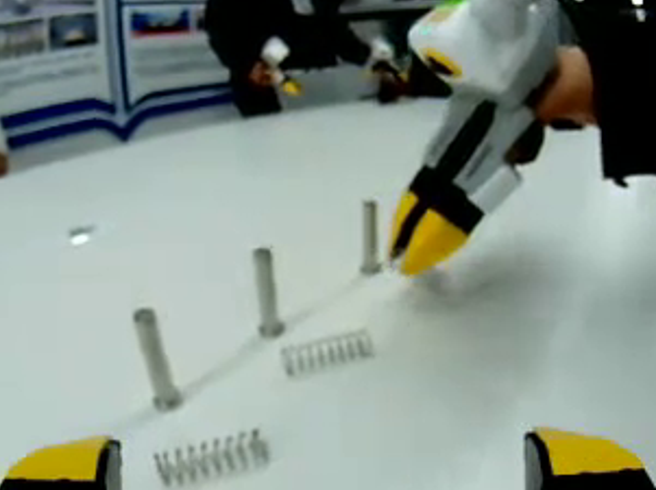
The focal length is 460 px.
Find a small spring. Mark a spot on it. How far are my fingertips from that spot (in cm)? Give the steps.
Where the fingertips would meet: pixel (328, 441), depth ≈ 11.6 cm
Small spring: pixel (312, 356), depth ≈ 27.1 cm
Forward = object depth - fingertip depth = 27.1 - 11.6 = 15.5 cm
Right of the fingertips ≈ -0.5 cm
Down from the fingertips ≈ 2.0 cm
Straight-line distance = √(forward² + right² + down²) = √(15.5² + (-0.5)² + 2.0²) = 15.6 cm
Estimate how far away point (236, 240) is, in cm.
45.3
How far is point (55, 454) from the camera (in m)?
0.085
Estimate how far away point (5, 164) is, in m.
1.442
